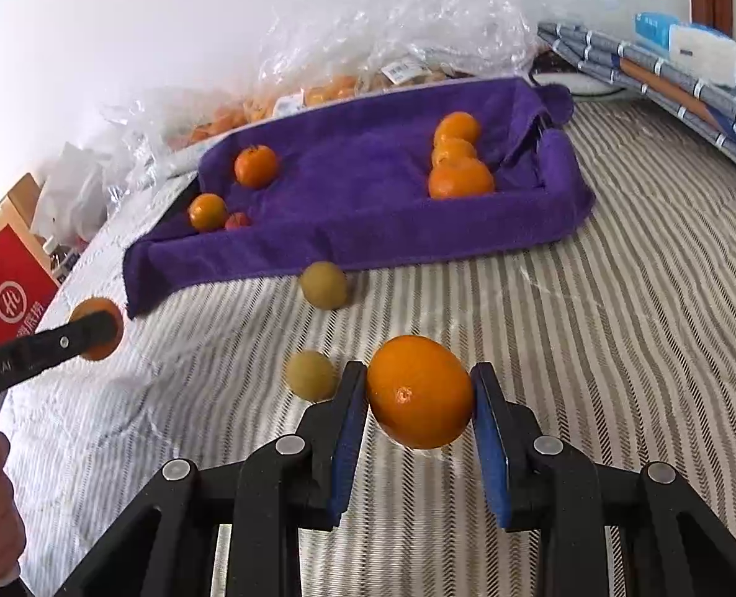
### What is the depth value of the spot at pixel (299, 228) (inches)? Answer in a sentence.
Along the camera's viewing axis, the spot at pixel (299, 228) is 8.8 in out.

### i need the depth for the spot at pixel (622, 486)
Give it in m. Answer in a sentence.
The depth of the spot at pixel (622, 486) is 0.062 m.

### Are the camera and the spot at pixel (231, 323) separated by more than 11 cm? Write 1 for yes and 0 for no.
1

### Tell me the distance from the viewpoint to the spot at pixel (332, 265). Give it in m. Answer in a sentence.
In this image, the depth of the spot at pixel (332, 265) is roughly 0.214 m.

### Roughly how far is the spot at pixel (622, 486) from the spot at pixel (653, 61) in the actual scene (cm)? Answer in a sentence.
The distance of the spot at pixel (622, 486) from the spot at pixel (653, 61) is about 33.3 cm.

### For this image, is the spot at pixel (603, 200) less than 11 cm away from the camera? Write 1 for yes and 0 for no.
0

